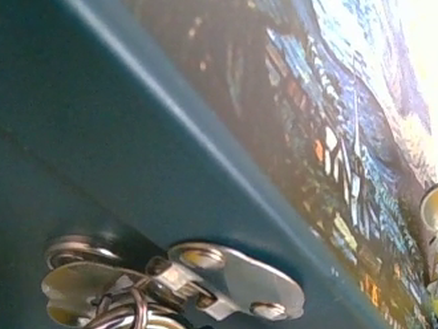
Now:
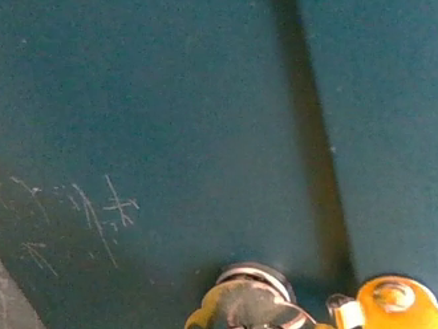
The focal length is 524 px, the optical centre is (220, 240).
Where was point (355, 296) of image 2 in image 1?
moved
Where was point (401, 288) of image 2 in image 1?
moved
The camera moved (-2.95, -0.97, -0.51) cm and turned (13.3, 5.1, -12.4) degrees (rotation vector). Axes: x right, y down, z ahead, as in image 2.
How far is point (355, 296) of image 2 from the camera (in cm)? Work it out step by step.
Same point in image 1: it moved, so can't triangulate
Estimated depth ≈ 7.3 cm
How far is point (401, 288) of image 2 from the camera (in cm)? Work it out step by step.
Same point in image 1: it moved, so can't triangulate
Estimated depth ≈ 6.9 cm
